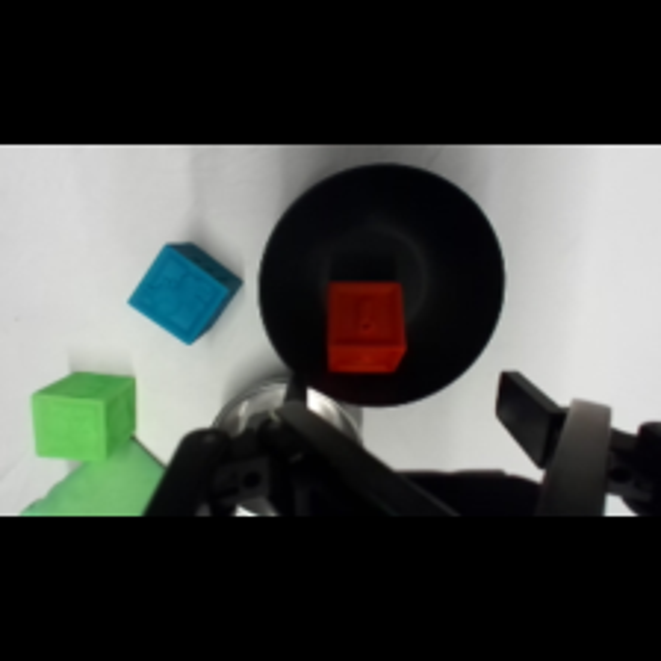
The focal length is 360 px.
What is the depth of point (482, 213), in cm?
24.0
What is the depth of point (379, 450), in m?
0.35
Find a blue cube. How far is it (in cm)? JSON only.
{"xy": [184, 293], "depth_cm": 26.4}
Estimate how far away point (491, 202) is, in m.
0.30
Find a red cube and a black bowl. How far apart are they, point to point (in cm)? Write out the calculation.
Red cube: pixel (364, 329), depth ≈ 25.8 cm
Black bowl: pixel (444, 237), depth ≈ 28.2 cm
Difference in the image plane ≈ 9.8 cm
Depth difference = 28.2 − 25.8 = 2.4 cm
Straight-line distance = √(difference in the image plane² + depth difference²) = √(9.8² + 2.4²) = 10.1 cm
